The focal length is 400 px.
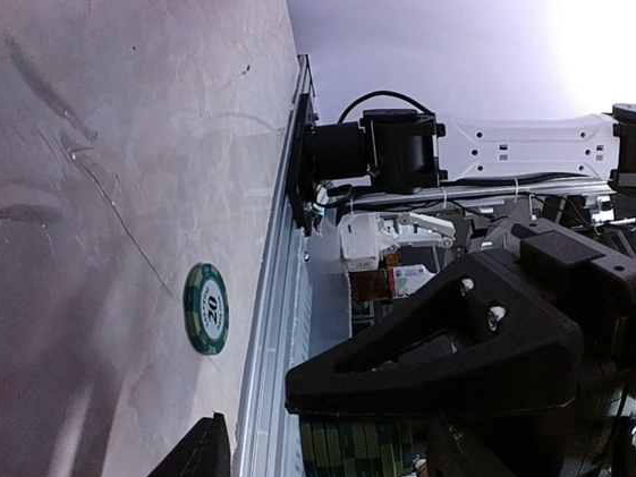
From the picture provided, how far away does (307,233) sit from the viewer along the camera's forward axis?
399 mm

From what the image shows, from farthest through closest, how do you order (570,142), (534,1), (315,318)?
(534,1) > (315,318) > (570,142)

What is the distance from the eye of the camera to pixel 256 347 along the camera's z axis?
23.0 cm

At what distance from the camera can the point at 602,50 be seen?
49.6 centimetres

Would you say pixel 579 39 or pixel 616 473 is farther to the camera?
pixel 579 39

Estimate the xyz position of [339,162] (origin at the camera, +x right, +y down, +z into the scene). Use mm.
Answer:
(22, -79, 411)

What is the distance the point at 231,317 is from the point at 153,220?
0.268ft

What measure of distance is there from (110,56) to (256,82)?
185 millimetres

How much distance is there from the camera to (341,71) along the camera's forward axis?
581 millimetres

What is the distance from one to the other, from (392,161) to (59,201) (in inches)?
13.54

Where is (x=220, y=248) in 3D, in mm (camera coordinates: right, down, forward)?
(-48, 5, 193)

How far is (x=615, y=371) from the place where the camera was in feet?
0.270

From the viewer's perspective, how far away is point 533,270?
0.111 meters

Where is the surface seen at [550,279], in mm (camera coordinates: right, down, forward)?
(67, 12, 102)

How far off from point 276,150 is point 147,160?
205 mm

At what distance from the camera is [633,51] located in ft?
1.584

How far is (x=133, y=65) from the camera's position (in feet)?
0.390

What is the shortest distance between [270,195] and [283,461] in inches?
7.66

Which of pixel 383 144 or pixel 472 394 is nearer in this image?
pixel 472 394

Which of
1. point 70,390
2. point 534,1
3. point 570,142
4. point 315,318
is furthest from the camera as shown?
point 534,1

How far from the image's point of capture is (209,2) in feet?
0.613

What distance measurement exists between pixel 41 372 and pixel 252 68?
25.1 cm

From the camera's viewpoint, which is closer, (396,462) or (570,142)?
(396,462)
